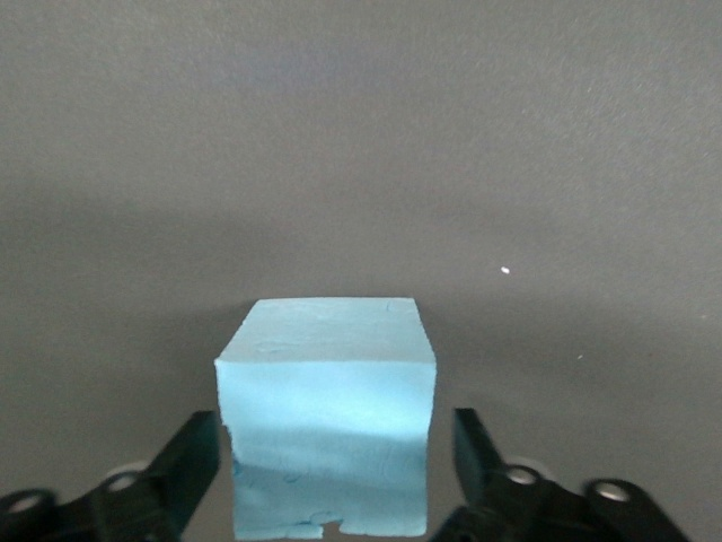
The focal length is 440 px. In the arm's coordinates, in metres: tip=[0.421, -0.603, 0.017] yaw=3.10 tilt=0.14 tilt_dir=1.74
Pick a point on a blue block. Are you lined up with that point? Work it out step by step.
Blue block: at (327, 429)
Spot straight below the gripper: (337, 441)
Offset right in the image ≈ -0.001 m
Offset up in the image ≈ 0.028 m
Image right, in the arm's axes = (cos(yaw), sin(yaw)) = (cos(3.10), sin(3.10)) = (-0.999, 0.042)
Image up, in the arm's axes = (-sin(yaw), cos(yaw)) = (-0.042, -0.999)
Move = offset right × image right + offset up × image up = -0.001 × (-0.999, 0.042) + 0.028 × (-0.042, -0.999) = (0.000, -0.028) m
New position = tip + move = (0.421, -0.603) + (0.000, -0.028) = (0.421, -0.631) m
Distance to move = √(0.000² + (-0.028)²) = 0.028 m
Lined up (within 0.02 m)? 0.028 ≥ 0.02, so no
